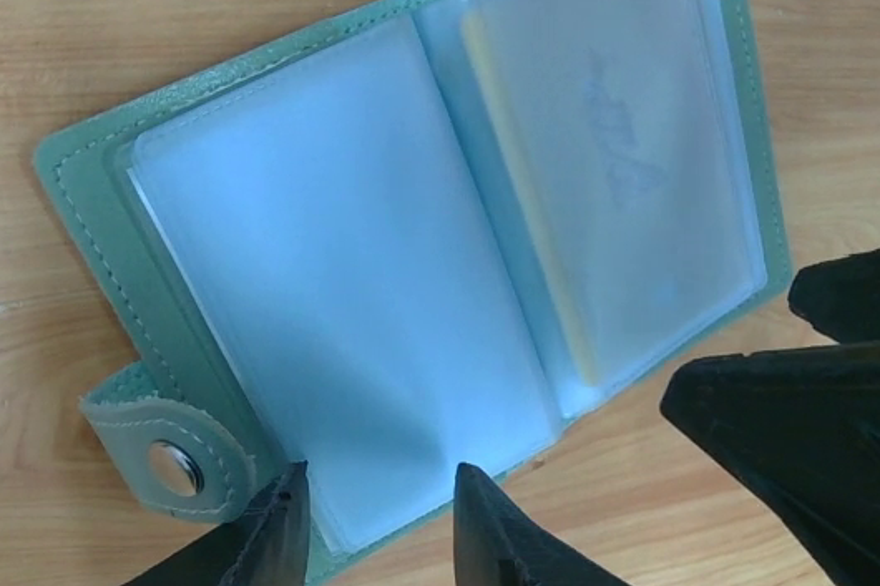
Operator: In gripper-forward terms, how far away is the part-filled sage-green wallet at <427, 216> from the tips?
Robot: 36 millimeters
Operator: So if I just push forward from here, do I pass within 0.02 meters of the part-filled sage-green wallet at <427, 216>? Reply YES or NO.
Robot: NO
